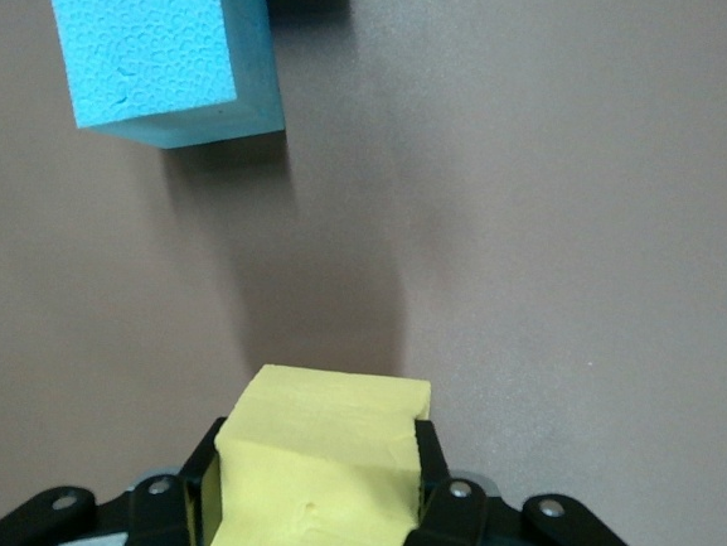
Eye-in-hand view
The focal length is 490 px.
What's the distance from my viewpoint to the yellow cube at pixel [319, 473], in cm? Answer in a sentence. The depth is 12.4 cm.
Determine the distance from the yellow cube at pixel [319, 473] to point [565, 233]. Report lengths in cm. Answer in a sentence. I'd say 14.7 cm.
How far away from the viewer does point [53, 288] sit, in cm? Tell me briefly. 24.1 cm from the camera.
Is point [711, 394] nearer to the camera than point [408, 381], or the other way round? Answer in a sentence. I'd say point [408, 381].
